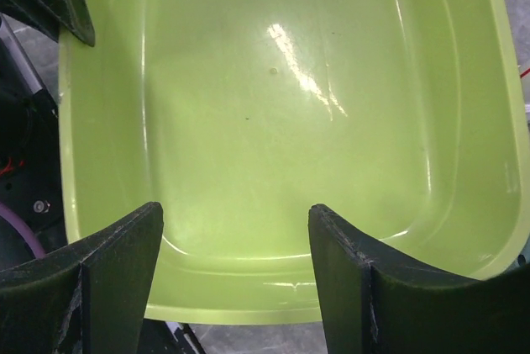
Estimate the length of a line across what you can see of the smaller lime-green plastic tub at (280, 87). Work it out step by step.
True span: about 28.3 cm
Opposite edges: (61, 144), (528, 144)
Span in pixels = 528 - 61 = 467 px
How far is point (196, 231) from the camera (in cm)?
28.8
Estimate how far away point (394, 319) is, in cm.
6.2
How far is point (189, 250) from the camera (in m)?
0.285
